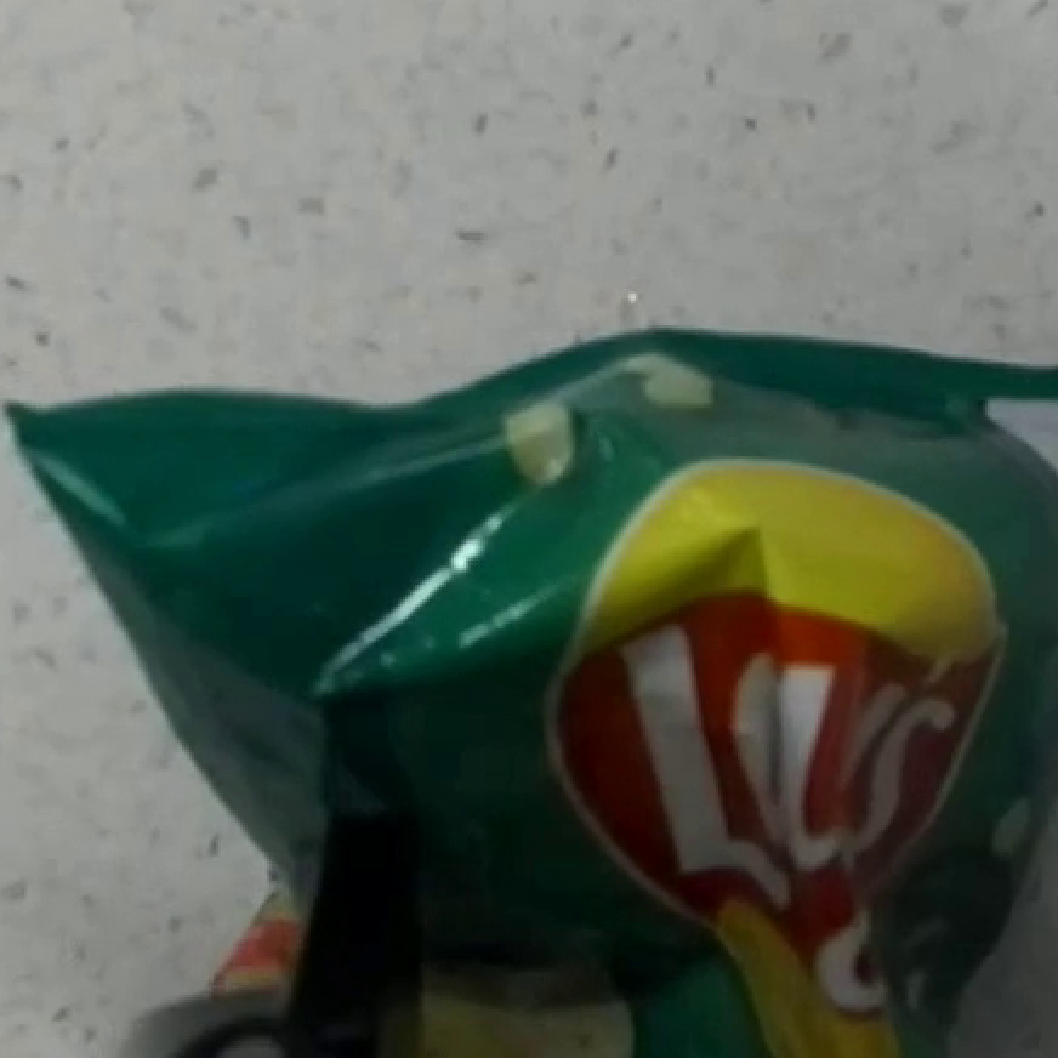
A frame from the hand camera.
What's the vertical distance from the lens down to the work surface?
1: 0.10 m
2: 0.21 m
2: 0.21 m
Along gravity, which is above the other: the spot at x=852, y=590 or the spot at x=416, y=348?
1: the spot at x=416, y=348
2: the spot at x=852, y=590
2: the spot at x=852, y=590
